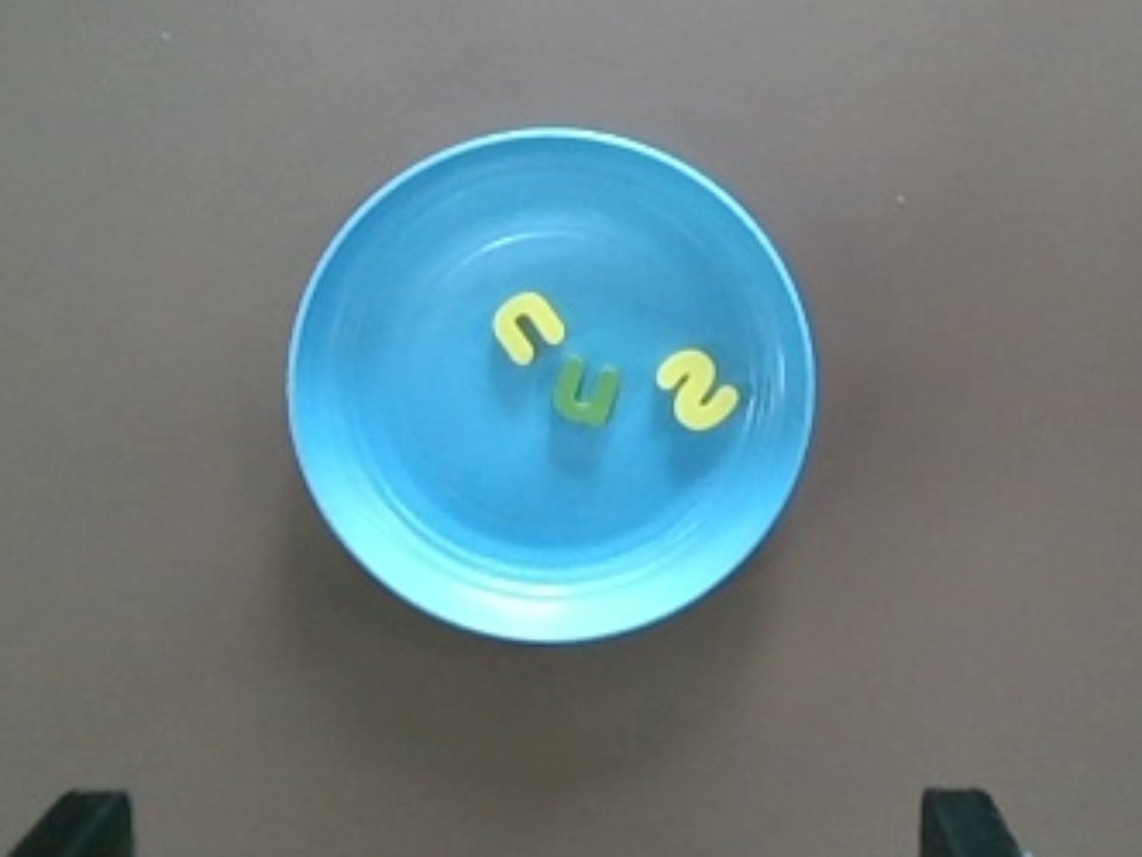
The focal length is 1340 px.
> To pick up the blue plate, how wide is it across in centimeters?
about 19.8 cm
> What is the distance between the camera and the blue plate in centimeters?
about 51.1 cm
